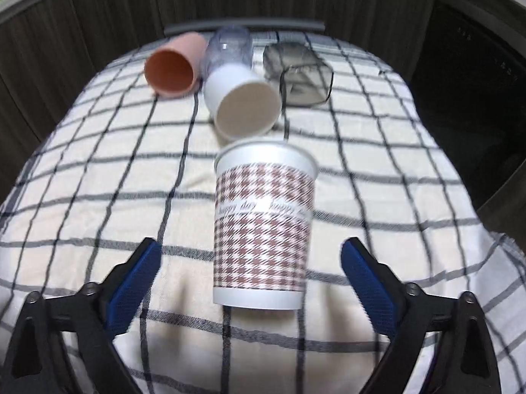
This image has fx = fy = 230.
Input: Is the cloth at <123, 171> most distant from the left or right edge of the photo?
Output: right
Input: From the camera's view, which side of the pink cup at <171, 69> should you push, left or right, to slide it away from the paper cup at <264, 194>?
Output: right
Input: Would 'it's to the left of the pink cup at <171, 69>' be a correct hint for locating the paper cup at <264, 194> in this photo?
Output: no
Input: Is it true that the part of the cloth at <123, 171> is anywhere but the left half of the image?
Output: no
